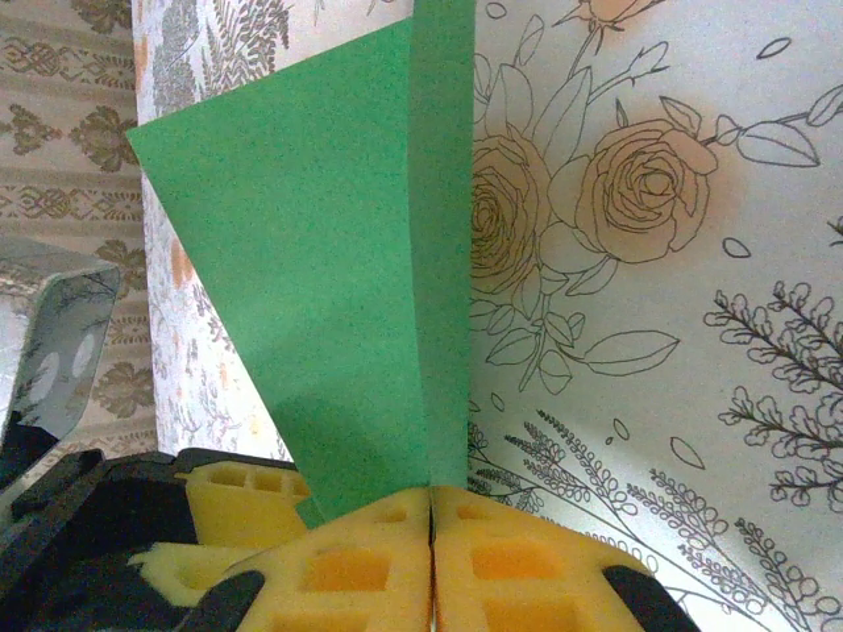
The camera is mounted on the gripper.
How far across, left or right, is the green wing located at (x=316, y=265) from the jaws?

Left: 1.0 in.

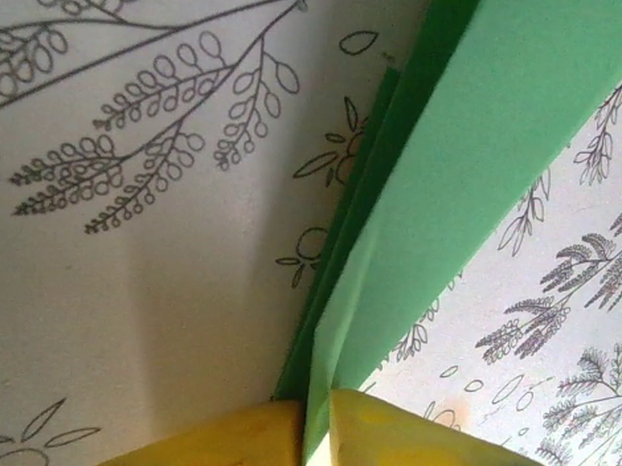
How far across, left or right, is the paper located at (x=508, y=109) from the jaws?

Right: 1.3 in.

